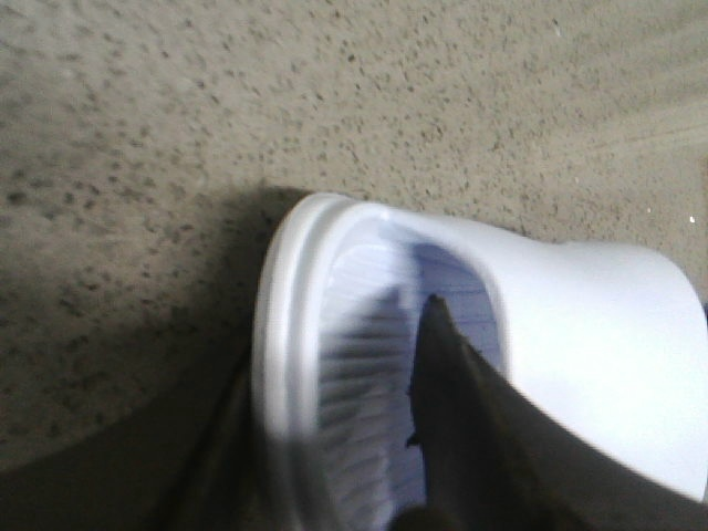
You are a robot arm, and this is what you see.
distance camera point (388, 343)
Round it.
13 cm.
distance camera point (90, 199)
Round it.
11 cm.
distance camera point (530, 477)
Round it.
7 cm.
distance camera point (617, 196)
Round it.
27 cm.
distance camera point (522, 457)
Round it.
7 cm.
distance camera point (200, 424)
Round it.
8 cm.
